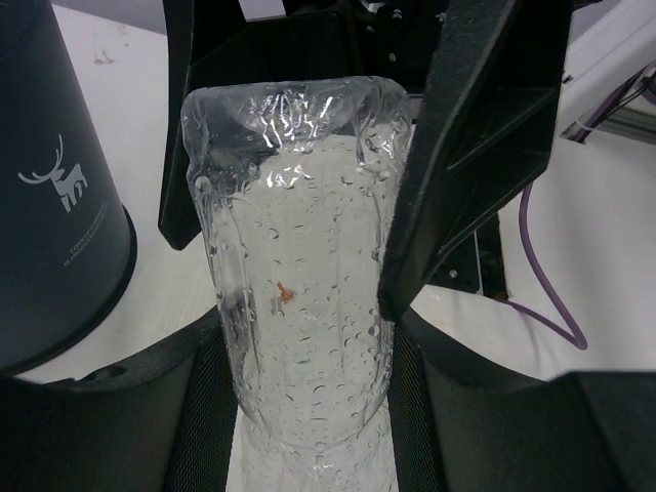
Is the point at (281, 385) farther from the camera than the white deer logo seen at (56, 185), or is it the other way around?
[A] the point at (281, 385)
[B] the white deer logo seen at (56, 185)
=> B
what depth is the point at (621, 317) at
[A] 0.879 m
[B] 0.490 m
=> B
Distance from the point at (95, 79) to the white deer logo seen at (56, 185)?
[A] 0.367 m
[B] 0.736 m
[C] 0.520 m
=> A
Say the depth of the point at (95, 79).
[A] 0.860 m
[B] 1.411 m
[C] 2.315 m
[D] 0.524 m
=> D
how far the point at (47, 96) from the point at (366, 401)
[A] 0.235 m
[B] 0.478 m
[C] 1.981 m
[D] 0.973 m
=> A
